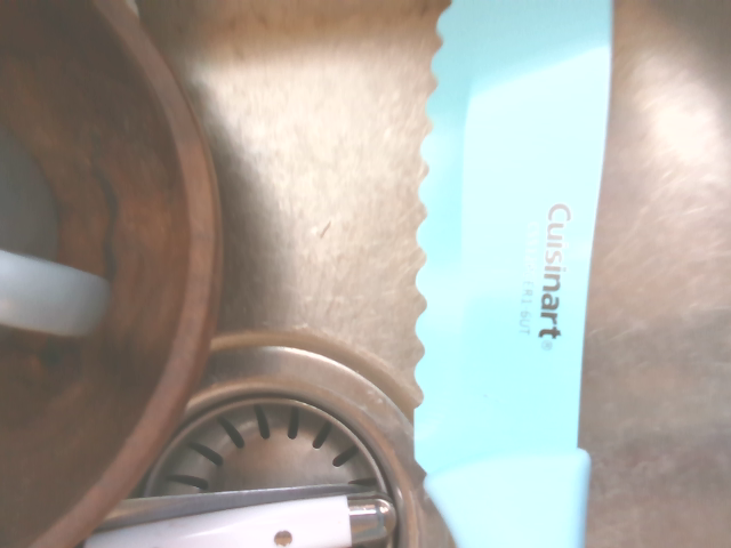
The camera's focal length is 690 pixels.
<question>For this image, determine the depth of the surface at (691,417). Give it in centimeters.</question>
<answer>21.6 cm</answer>
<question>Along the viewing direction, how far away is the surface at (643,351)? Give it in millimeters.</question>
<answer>218 mm</answer>
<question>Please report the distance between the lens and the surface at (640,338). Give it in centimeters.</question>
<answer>21.8 cm</answer>
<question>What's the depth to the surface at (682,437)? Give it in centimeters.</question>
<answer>21.6 cm</answer>
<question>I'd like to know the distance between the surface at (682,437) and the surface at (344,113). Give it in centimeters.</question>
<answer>14.8 cm</answer>
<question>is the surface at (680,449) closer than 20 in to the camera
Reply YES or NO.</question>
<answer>YES</answer>
